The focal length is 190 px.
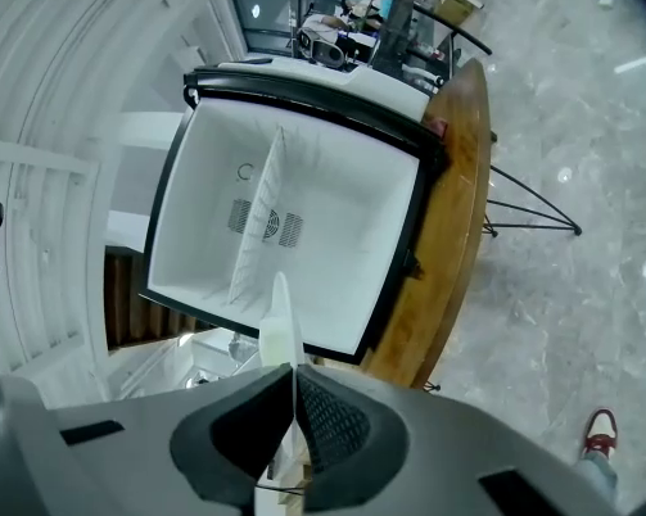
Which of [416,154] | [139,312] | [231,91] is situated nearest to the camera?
[231,91]

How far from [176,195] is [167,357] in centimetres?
472.4

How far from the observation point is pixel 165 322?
245.3cm

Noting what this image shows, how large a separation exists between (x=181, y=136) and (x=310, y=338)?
0.533 metres

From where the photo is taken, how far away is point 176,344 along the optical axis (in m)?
3.424

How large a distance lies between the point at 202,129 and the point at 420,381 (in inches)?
27.56

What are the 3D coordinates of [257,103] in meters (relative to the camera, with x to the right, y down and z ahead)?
(-0.123, -0.324, 0.329)

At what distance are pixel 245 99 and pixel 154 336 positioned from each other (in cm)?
358.3

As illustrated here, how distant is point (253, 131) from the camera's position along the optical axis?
1.314 feet

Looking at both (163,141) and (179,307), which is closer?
(179,307)

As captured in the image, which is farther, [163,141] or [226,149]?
[163,141]

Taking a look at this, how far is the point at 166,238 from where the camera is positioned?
34.3cm

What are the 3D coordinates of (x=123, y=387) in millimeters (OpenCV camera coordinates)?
(-3055, 2058, 1712)

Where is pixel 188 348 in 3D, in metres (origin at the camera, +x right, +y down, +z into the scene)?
(-3.171, 2.186, 3.683)

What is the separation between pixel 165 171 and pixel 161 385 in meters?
5.064

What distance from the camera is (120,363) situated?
171.5 centimetres

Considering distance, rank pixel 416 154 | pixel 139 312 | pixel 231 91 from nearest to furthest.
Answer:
pixel 231 91 < pixel 416 154 < pixel 139 312

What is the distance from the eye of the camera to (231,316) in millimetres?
386

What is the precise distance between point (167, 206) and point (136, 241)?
1.907m

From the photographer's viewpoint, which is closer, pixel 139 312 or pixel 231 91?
pixel 231 91

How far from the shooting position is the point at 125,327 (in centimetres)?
185.7

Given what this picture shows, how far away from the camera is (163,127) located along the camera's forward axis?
3.567 feet

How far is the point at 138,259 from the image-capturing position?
1.916 m
